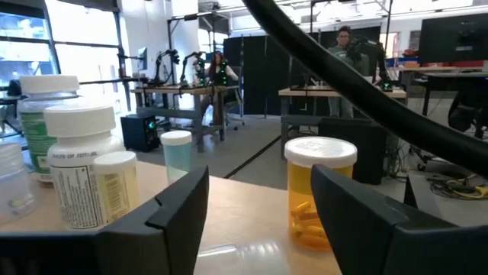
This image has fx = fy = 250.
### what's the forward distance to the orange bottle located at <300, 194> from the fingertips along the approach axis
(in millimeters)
41 mm along the approach axis.

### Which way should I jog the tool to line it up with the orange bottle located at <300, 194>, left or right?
Confirmed: right.

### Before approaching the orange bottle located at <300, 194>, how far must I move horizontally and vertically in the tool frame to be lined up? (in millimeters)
Shift 27 mm to the right and 36 mm down.

